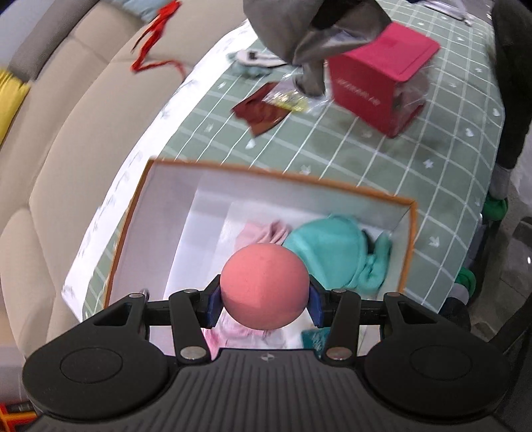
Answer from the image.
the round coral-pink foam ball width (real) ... 4.6 cm.
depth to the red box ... 22.5 cm.
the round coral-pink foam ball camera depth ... 12.1 cm.
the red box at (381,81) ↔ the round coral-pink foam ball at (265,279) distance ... 24.9 cm.
